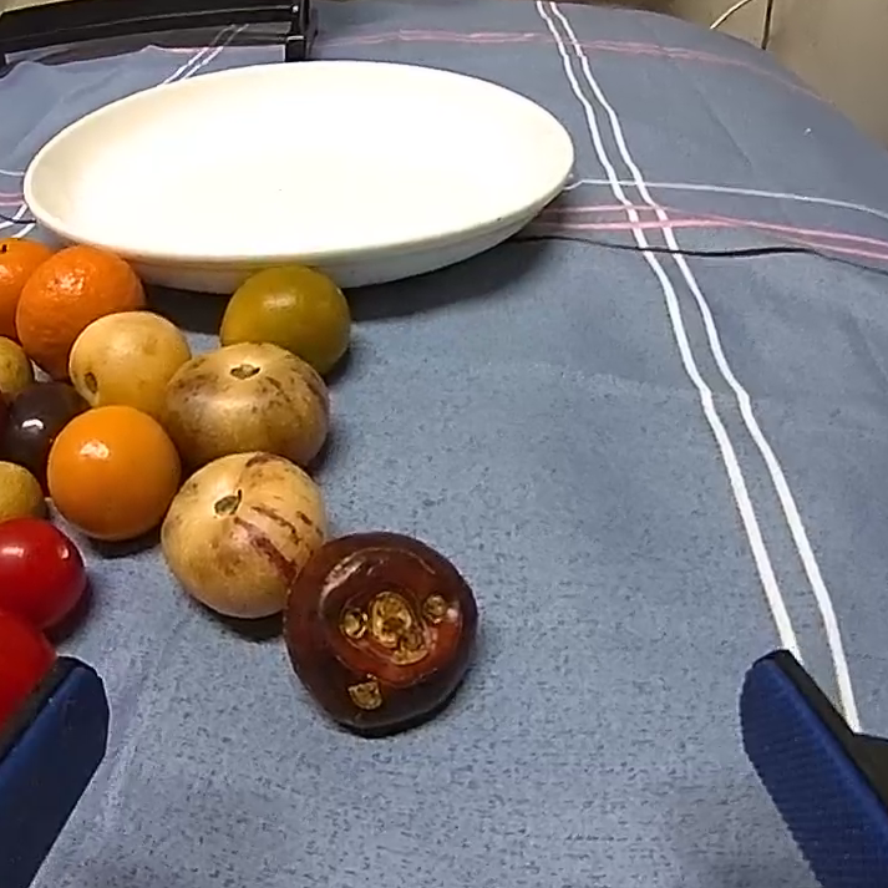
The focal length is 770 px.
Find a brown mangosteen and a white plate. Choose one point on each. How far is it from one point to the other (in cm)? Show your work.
Brown mangosteen: at (381, 633), depth ≈ 15.2 cm
White plate: at (300, 178), depth ≈ 35.6 cm
Offset in the image plane ≈ 17.6 cm
Depth offset = 35.6 − 15.2 = 20.4 cm
Total distance = √(offset in the image plane² + depth offset²) = √(17.6² + 20.4²) = 26.9 cm
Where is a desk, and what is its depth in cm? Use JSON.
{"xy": [685, 502], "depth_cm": 20.5}
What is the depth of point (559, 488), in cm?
21.0
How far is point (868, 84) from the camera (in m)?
1.106
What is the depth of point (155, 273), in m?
0.250
